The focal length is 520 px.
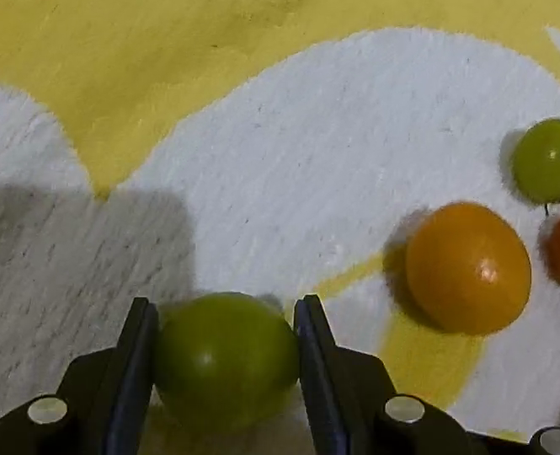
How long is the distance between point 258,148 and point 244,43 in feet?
0.12

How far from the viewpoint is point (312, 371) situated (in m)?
0.10

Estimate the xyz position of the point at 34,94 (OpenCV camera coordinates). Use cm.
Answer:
(-6.9, -3.7, 13.1)

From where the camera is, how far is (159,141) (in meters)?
0.14

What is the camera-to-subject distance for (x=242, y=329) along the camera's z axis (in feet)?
0.34

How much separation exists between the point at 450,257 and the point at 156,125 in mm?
90

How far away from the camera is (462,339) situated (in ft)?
0.52

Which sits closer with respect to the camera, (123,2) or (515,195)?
(123,2)

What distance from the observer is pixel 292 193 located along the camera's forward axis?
0.498 ft

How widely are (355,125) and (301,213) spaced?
0.115ft

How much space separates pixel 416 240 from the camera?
145 mm

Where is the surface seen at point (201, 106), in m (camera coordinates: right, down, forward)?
(-0.023, -0.035, 0.148)

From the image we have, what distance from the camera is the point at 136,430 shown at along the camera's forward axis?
0.09 metres

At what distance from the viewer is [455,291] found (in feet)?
0.45

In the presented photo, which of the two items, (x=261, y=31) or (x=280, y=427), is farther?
(x=261, y=31)

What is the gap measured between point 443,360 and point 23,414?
0.411 feet

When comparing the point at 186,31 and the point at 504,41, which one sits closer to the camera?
the point at 186,31

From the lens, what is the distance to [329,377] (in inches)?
3.53

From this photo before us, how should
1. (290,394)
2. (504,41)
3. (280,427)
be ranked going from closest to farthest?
1. (290,394)
2. (280,427)
3. (504,41)

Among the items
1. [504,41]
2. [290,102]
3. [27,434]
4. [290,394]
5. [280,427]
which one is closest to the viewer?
[27,434]

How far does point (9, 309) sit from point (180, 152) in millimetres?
65

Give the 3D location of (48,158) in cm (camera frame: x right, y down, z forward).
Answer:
(-6.3, -1.8, 13.1)

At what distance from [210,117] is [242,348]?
74mm
